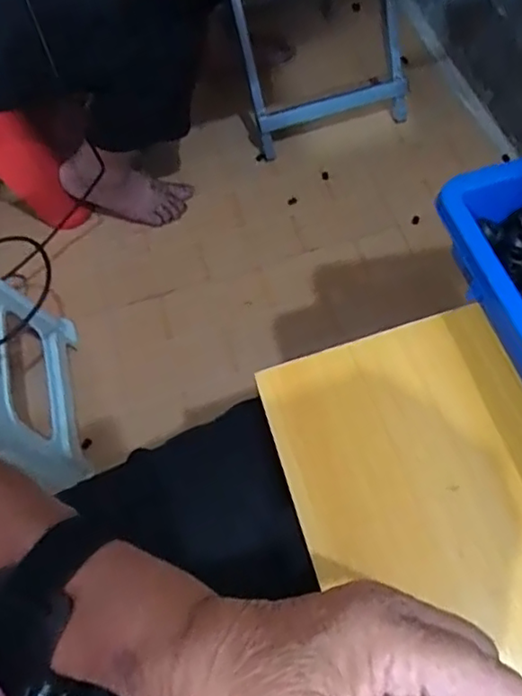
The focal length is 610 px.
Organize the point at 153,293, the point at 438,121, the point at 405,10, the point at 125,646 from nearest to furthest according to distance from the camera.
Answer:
the point at 125,646 → the point at 153,293 → the point at 438,121 → the point at 405,10

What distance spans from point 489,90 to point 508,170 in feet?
2.92

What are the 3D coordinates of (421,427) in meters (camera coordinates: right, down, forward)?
(0.097, 0.047, 0.374)

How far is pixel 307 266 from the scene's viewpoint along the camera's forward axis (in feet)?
3.30

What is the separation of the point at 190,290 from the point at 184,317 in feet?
0.15

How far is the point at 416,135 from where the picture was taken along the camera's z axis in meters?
1.12

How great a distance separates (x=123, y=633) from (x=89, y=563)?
3.2cm

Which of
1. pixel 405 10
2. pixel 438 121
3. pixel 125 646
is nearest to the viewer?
pixel 125 646

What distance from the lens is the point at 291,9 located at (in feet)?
4.14

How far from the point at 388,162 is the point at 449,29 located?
361 mm

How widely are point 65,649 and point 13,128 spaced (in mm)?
728

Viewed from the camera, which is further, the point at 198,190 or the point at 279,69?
the point at 279,69

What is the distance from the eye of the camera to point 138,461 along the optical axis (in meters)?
0.45

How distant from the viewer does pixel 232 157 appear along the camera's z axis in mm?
1091

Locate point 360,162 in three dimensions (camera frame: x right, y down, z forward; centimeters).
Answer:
(18.8, -34.8, 109.6)

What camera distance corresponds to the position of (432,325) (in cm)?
40.1

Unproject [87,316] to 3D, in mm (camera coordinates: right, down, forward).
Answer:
(-277, -54, 993)

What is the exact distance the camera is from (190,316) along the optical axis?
1.01 meters

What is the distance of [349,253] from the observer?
1.01 meters

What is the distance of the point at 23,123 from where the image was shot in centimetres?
80.0

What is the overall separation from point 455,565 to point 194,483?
17.2 centimetres

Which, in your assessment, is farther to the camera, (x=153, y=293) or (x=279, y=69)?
(x=279, y=69)

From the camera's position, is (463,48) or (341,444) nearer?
(341,444)
